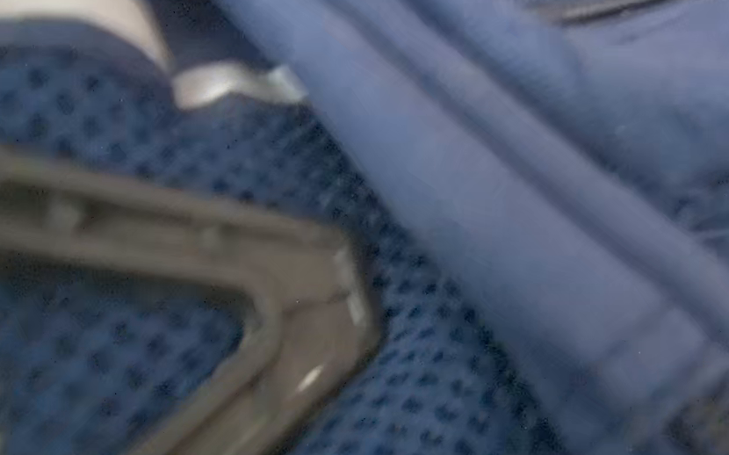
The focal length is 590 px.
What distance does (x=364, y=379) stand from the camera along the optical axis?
0.219 ft

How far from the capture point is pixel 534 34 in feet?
0.285

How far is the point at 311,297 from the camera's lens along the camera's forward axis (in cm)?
6.7

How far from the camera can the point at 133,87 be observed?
0.073 metres

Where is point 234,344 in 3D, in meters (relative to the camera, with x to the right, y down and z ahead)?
(-0.014, 0.012, 0.066)

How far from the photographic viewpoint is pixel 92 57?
73 millimetres

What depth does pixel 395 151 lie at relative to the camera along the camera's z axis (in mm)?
73

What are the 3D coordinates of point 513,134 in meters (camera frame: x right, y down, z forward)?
(0.018, -0.010, 0.072)

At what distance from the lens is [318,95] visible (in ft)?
0.264

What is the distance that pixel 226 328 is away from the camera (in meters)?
0.066

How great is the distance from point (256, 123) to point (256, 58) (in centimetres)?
1.5

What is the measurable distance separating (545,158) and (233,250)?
3.8cm

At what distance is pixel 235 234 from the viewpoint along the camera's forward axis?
0.220 feet

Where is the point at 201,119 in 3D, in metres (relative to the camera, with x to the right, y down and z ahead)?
(-0.020, -0.012, 0.077)
